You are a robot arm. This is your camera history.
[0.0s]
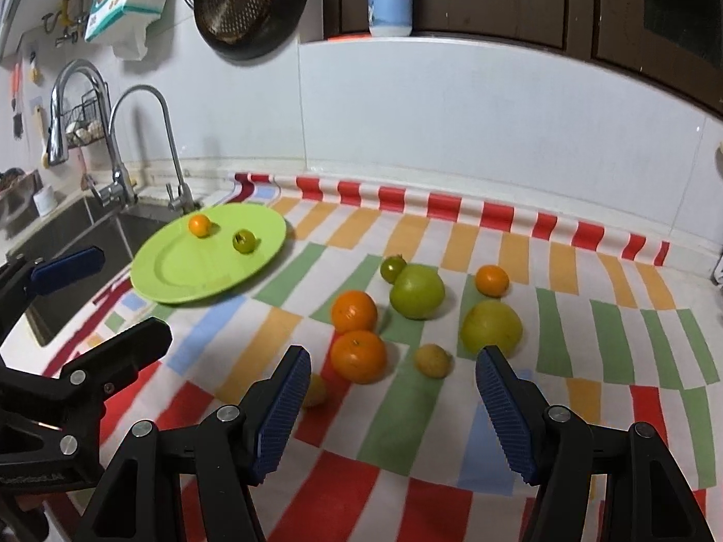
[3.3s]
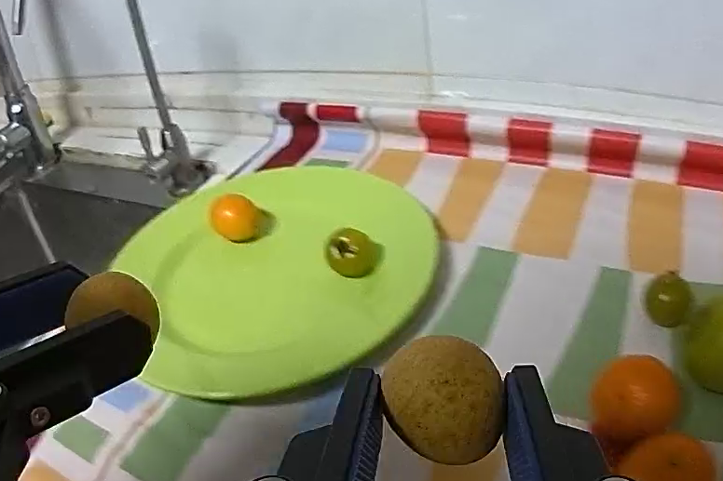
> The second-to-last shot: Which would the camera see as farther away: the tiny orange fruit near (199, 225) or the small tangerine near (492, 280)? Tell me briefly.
The tiny orange fruit, it's more distant.
